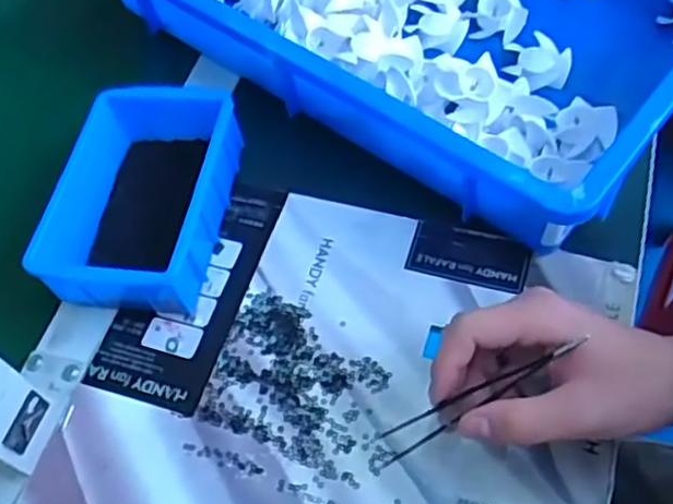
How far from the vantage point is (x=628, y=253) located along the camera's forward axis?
1.446ft

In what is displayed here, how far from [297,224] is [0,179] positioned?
970 millimetres

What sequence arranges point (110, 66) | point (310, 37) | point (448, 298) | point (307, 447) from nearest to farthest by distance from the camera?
point (307, 447) < point (448, 298) < point (310, 37) < point (110, 66)

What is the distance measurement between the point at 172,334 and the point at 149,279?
0.169 ft

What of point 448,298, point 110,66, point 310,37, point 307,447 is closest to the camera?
point 307,447

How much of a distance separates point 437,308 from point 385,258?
0.048 m

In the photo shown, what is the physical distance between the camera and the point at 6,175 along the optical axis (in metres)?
1.274

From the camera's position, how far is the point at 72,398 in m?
0.435

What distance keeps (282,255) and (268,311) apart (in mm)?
40

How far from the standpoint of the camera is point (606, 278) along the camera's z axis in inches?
17.34

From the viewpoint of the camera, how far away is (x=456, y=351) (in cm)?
35.7

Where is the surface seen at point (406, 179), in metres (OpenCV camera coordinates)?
(0.046, -0.048, 0.484)

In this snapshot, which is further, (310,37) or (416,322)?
(310,37)

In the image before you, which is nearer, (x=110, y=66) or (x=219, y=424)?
(x=219, y=424)

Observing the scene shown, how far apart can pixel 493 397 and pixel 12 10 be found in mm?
975

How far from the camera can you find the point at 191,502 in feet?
1.305

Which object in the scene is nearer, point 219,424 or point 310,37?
point 219,424

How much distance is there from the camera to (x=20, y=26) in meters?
1.079

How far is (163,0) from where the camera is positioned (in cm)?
51.3

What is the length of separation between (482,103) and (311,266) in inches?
5.84

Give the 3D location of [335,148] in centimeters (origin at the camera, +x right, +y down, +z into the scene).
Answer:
(0.0, -7.1, 50.9)

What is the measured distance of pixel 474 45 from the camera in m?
0.550

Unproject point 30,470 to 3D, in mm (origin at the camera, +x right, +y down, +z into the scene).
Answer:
(-169, 121, 412)
